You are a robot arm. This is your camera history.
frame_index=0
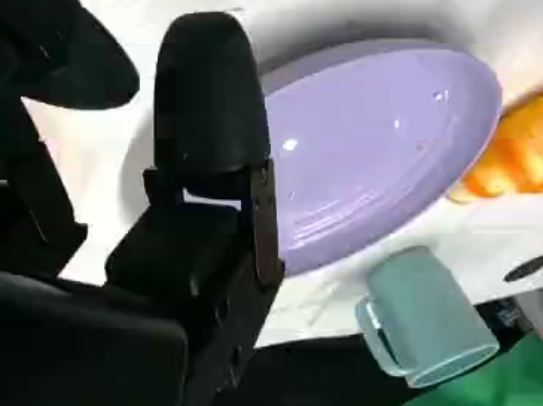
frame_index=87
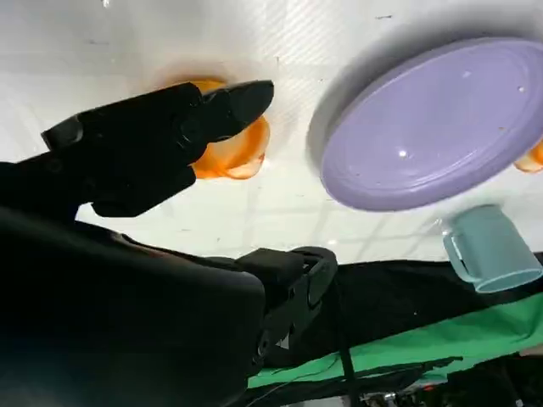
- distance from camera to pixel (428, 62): 7.8 inches
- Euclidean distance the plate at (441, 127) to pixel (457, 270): 8.5 inches
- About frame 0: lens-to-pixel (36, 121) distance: 8.7 inches
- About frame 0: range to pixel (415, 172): 14.6 inches
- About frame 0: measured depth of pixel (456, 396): 41.5 inches
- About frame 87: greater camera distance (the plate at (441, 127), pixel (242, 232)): Pixel (242, 232)
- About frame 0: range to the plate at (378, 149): 13.6 inches
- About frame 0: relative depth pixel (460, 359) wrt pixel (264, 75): 9.1 inches
